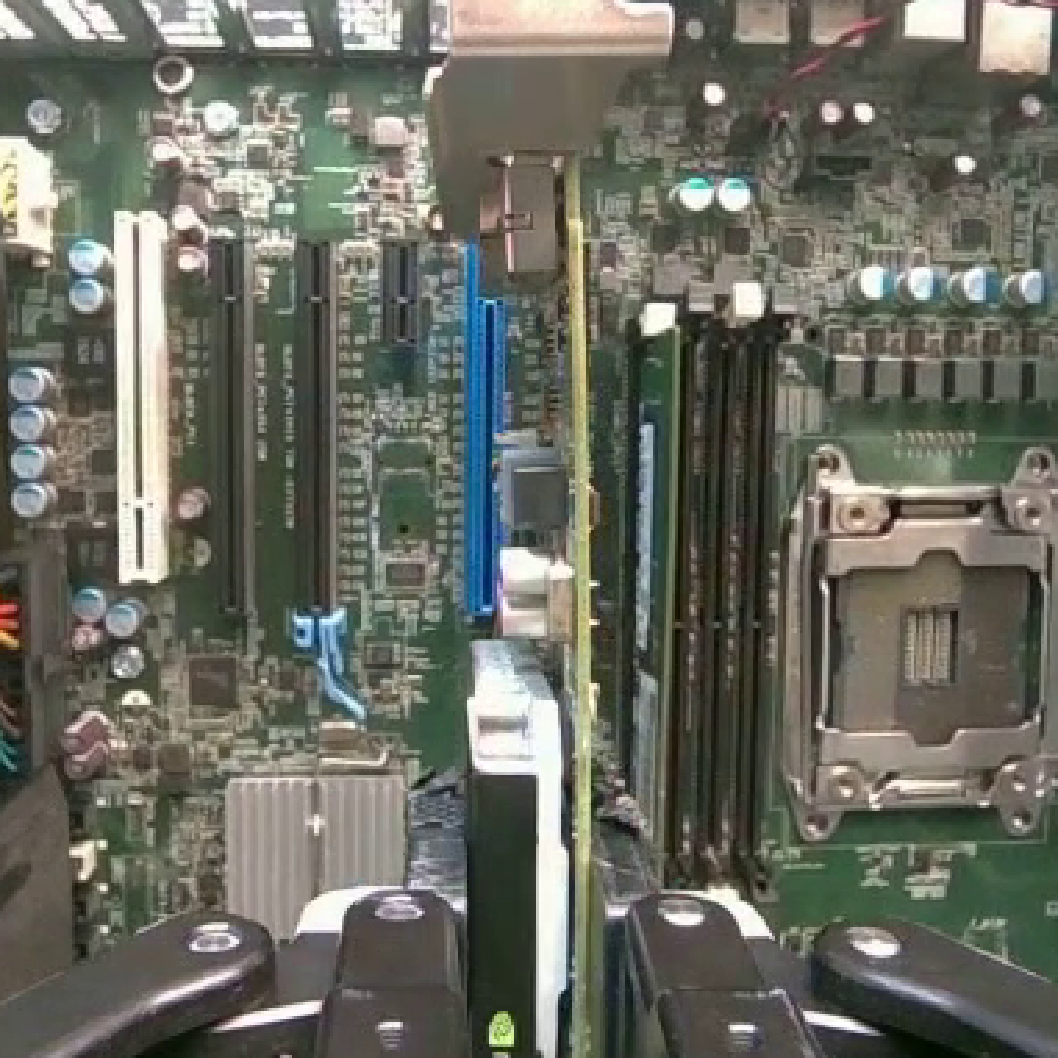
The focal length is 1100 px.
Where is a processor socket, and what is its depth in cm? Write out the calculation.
Location: (923, 590)
Endpoints: (923, 805), (927, 486)
Span in pixels = √((927 - 923)² + (805 - 486)²) = 319 px
Physical span ≈ 8.3 cm
Depth = focal length × physical span / span in pixels = 1100 × 8.3 / 319 = 28.6 cm
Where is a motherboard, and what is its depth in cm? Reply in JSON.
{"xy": [917, 684], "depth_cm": 28.1}
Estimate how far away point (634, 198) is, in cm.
27.0
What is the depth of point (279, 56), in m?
0.26
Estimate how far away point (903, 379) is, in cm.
27.3
